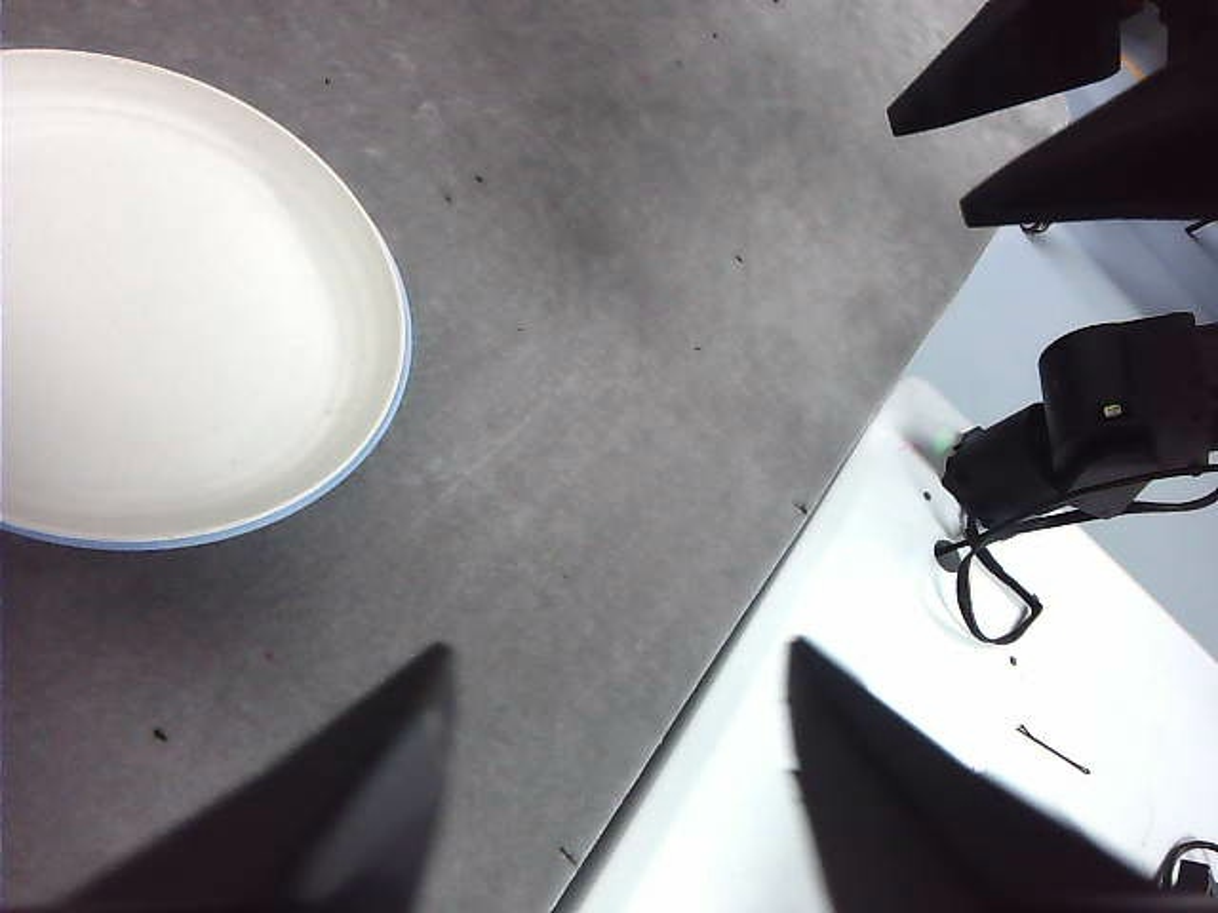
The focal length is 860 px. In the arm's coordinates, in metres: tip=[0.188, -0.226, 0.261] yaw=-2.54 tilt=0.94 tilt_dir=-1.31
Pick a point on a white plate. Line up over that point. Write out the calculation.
White plate: pixel (174, 307)
Where the gripper would land: (359, 834)
Offset right in the picture ≈ -0.097 m
Offset up in the picture ≈ 0.164 m
Picture right, in the arm's axes = (cos(yaw), sin(yaw)) = (cos(-2.54), sin(-2.54)) = (-0.824, -0.566)
Picture up, in the arm's axes = (-sin(yaw), cos(yaw)) = (0.566, -0.824)
Move = offset right * picture right + offset up * picture up = -0.097 * (-0.824, -0.566) + 0.164 * (0.566, -0.824) = (0.173, -0.080) m
Target = tip + move = (0.188, -0.226) + (0.173, -0.080) = (0.361, -0.306) m
Length of the move = sqrt(0.173^2 + (-0.080)^2) = 0.191 m
Already lined up (within 0.02 m)? 0.191 >= 0.02, so no
